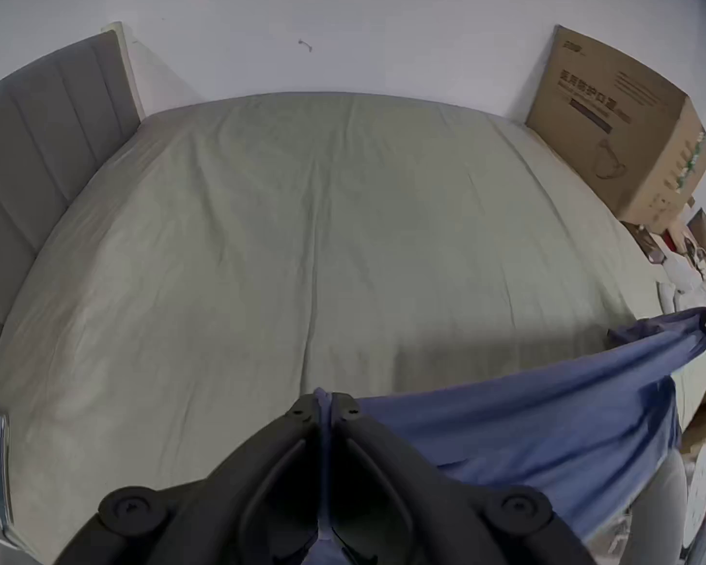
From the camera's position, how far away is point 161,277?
296 millimetres

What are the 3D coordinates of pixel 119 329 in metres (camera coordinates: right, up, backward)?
(-0.276, -0.057, -0.247)

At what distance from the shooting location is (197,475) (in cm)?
18.0

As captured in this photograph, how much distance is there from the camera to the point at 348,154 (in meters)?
0.504

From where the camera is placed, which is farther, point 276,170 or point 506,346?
point 276,170

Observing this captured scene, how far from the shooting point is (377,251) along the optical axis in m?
0.358

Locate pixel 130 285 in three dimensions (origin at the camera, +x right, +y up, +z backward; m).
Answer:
(-0.290, -0.004, -0.282)

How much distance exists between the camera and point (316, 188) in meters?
0.426

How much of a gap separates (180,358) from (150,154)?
0.534 meters

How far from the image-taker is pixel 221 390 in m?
0.232

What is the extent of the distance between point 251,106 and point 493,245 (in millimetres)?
717

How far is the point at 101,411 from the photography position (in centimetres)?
18.8

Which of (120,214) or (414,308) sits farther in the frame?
(120,214)

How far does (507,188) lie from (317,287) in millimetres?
468

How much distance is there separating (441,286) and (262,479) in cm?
31.6

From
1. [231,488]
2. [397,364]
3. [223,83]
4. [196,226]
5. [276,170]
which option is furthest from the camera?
[223,83]

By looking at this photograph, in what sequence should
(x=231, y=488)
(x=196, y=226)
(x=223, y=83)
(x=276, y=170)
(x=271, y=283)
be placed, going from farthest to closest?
(x=223, y=83)
(x=276, y=170)
(x=196, y=226)
(x=271, y=283)
(x=231, y=488)

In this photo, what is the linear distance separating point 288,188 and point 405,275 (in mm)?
234

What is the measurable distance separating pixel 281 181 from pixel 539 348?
1.501ft

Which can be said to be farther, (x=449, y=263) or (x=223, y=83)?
(x=223, y=83)

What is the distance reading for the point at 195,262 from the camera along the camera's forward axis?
1.038 feet

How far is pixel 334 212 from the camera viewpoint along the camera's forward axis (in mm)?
394

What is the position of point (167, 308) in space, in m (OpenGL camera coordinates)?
(-0.216, -0.031, -0.274)
